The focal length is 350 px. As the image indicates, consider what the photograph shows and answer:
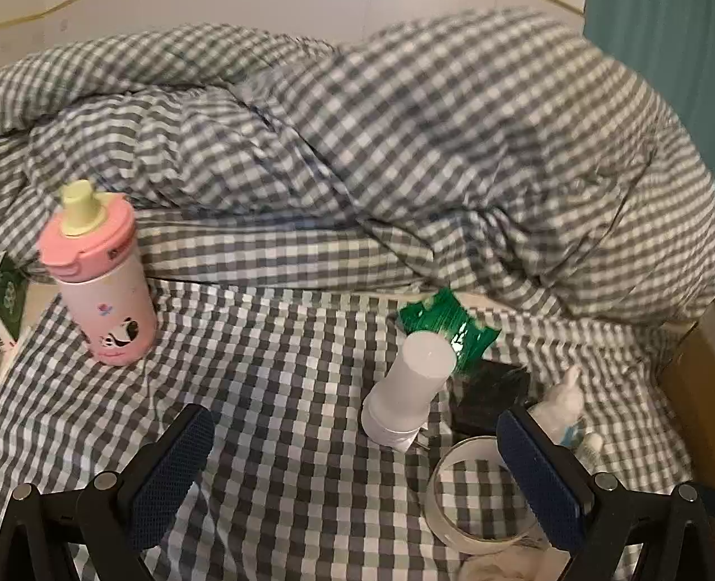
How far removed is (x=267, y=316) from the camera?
0.316 meters

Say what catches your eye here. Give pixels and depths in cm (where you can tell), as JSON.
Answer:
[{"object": "rumpled matching duvet", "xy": [368, 150], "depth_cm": 26.2}, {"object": "gingham sheet", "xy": [278, 487], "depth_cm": 19.8}, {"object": "teal curtain", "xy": [704, 66]}]

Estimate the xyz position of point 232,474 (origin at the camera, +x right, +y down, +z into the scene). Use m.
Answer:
(-0.085, 0.123, 0.198)

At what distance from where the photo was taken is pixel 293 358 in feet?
0.924

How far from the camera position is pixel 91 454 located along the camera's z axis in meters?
0.176

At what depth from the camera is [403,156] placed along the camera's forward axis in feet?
0.895

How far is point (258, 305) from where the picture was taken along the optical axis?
32.3cm

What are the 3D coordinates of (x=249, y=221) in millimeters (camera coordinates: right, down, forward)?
(-102, -66, 312)

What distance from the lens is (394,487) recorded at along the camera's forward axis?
206 mm

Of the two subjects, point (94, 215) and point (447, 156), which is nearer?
point (94, 215)

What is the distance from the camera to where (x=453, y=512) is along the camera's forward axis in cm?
19.5

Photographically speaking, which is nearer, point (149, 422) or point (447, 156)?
point (149, 422)

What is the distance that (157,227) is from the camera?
11.87 inches

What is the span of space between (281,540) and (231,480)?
2.10 inches

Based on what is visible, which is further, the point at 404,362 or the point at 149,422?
the point at 149,422

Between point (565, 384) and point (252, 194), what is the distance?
0.996 feet

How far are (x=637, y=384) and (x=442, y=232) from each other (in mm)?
279

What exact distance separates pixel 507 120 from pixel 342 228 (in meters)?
0.187
